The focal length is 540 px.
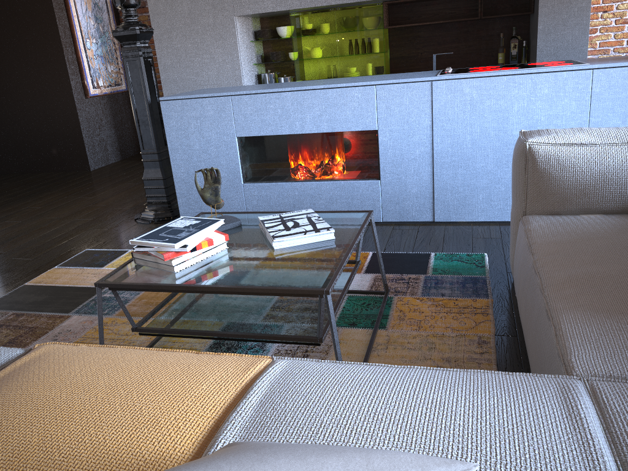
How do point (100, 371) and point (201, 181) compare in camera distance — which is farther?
point (201, 181)

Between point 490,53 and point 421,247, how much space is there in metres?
3.53

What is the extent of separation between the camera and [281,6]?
17.2 ft

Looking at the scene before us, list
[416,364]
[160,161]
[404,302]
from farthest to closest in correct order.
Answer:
[160,161] → [404,302] → [416,364]

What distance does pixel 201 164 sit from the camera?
11.4 ft

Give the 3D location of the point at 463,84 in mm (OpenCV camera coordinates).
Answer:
(806, -828, 2923)

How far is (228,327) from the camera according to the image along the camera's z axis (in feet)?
5.92

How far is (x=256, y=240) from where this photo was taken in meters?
1.96

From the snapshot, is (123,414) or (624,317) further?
(624,317)

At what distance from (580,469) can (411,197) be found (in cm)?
247

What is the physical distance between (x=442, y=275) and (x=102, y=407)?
1761 millimetres

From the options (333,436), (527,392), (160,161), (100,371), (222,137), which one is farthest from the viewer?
(160,161)

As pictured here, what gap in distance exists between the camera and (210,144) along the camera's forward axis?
343 centimetres

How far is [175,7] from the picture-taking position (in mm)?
5526

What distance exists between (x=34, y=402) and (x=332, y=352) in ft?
3.47

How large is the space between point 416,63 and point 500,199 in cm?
316

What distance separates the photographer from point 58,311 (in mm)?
2497

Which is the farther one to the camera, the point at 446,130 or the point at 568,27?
the point at 568,27

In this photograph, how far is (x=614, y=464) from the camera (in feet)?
2.76

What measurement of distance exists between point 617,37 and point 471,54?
4.42 ft

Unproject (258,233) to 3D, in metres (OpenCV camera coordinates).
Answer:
(-0.21, -0.02, 2.04)

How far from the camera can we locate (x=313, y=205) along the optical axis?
11.1 ft

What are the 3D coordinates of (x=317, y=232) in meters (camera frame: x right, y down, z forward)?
(0.01, -0.02, 1.89)
